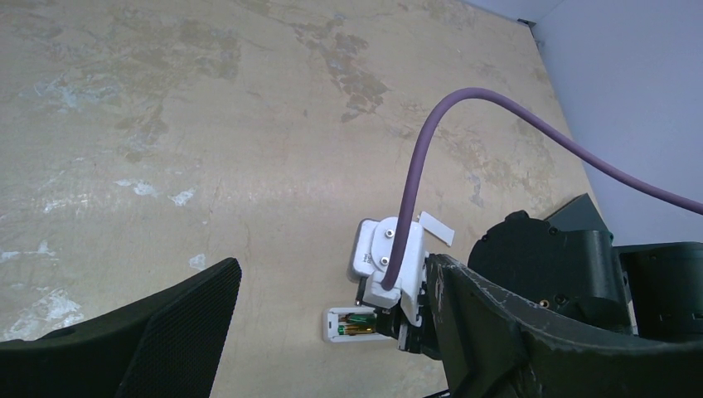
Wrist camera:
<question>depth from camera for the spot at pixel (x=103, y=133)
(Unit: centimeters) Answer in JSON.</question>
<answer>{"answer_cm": 35.4}</answer>
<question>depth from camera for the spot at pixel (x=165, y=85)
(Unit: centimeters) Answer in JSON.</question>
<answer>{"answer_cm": 40.0}</answer>
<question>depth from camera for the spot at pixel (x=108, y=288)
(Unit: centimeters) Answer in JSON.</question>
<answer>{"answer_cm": 31.3}</answer>
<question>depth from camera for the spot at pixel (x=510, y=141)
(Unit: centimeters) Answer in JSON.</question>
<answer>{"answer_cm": 67.0}</answer>
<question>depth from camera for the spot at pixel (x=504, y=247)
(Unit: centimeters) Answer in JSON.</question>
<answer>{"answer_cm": 19.6}</answer>
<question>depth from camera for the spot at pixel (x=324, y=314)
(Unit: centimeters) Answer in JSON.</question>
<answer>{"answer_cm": 39.4}</answer>
